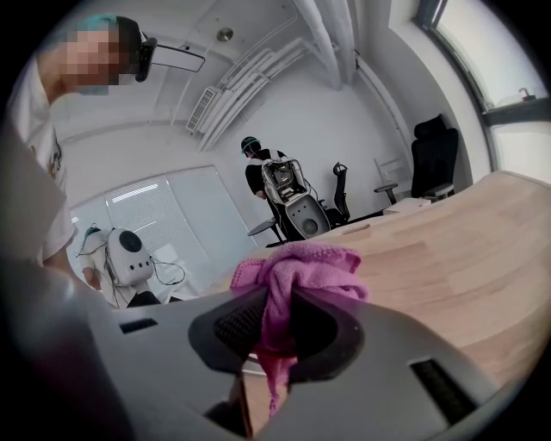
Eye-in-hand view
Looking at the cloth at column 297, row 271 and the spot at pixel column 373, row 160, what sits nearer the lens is the cloth at column 297, row 271.
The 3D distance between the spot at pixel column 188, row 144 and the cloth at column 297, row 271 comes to 3.2 metres.
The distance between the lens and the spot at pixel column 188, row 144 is 2.1 metres.
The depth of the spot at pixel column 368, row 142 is 1.4 metres.
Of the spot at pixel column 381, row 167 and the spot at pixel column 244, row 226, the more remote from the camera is the spot at pixel column 244, row 226.
